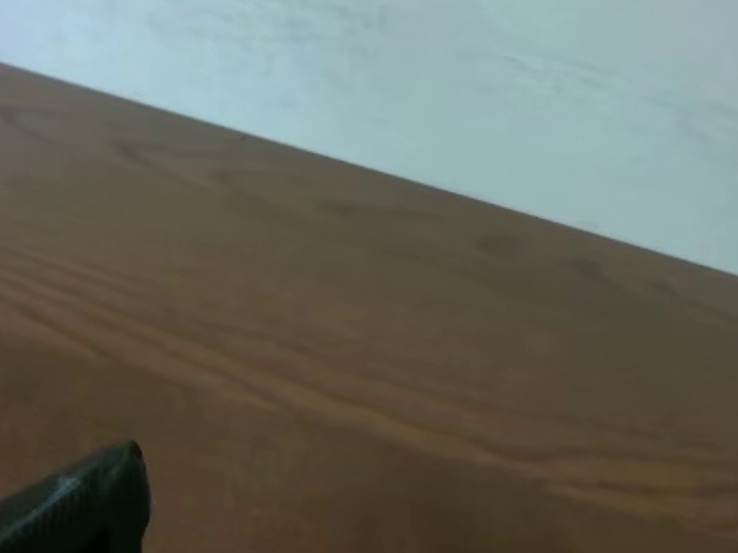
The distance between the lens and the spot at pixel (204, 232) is 45.9cm.
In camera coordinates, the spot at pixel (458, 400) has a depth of 35.6cm.
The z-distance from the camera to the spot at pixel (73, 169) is 50.0cm.
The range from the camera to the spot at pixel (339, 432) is 32.2cm.
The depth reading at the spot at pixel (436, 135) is 57.9cm.
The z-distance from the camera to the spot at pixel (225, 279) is 41.5cm.
